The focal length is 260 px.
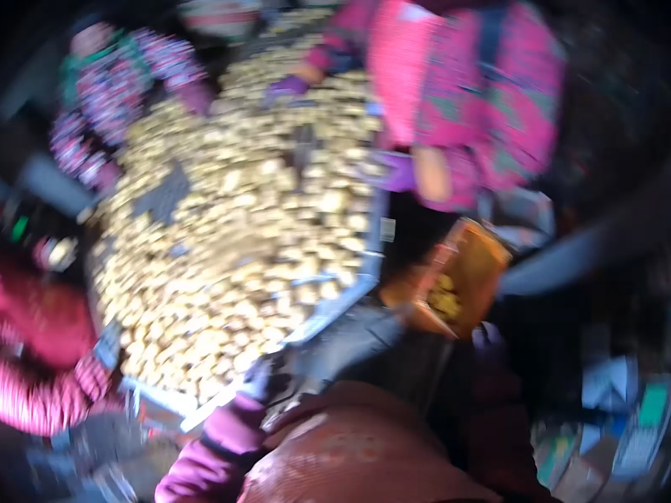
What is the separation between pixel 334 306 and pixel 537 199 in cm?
83.0

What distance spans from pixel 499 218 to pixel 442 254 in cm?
38.7

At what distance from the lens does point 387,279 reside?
1.18 m

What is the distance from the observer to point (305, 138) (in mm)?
632

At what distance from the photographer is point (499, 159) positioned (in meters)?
0.37

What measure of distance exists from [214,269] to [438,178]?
0.49 meters

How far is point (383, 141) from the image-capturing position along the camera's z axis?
56.8cm

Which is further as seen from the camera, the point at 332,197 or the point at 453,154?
the point at 332,197

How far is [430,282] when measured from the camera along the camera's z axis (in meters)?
0.67

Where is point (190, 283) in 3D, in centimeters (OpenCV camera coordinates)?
(-33.6, 7.0, 52.9)

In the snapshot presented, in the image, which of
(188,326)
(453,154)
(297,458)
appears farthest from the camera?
(188,326)

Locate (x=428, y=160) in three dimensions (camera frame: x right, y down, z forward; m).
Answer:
(0.160, -0.161, 0.411)

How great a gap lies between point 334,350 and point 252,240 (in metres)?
0.80

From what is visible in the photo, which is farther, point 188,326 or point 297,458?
point 188,326

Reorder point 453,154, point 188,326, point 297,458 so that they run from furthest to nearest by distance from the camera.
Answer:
point 188,326
point 453,154
point 297,458

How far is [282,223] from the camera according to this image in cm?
53.8

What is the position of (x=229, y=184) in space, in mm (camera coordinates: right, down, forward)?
(-251, -161, 563)

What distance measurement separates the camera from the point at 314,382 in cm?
112.5

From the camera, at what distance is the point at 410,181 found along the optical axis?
1.465 feet

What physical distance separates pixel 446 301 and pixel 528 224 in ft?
1.47

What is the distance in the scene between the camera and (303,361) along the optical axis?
1.14 m

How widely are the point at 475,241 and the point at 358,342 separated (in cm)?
73.6
